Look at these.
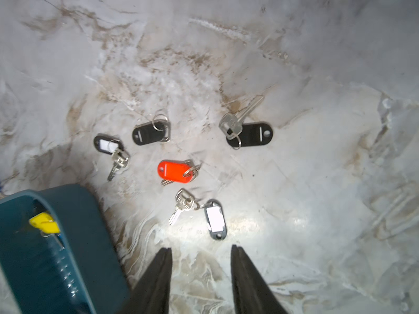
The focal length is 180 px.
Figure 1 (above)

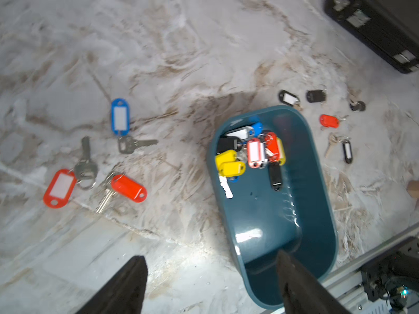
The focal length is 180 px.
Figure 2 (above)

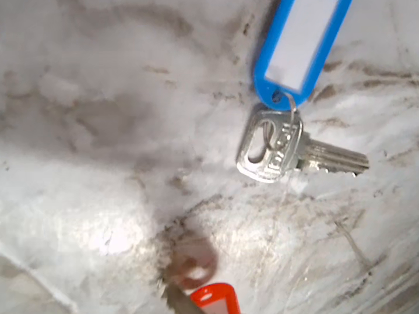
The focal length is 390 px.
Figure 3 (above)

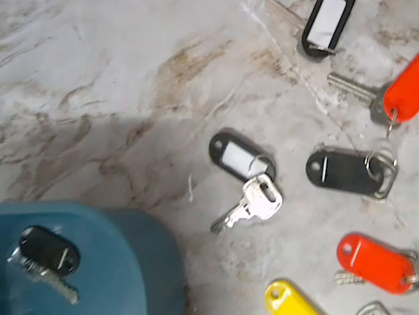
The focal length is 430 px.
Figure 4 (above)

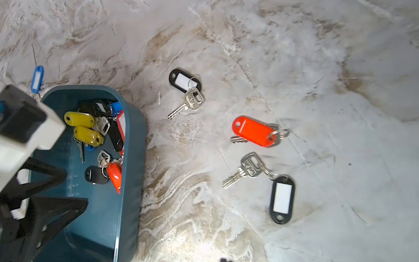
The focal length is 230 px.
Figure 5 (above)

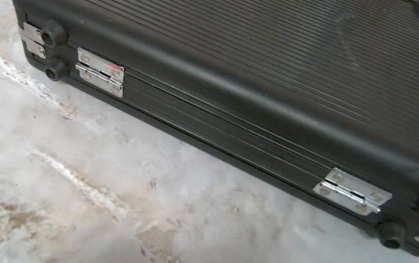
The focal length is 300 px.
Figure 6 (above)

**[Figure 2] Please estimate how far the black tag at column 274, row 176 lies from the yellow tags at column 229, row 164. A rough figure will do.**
~95 mm

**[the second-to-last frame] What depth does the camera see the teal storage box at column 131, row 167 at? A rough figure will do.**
Close to 254 mm.

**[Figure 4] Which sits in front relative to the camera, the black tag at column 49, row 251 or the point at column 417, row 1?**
Going with the point at column 417, row 1.

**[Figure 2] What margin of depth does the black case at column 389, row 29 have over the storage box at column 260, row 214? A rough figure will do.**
78 mm more distance.

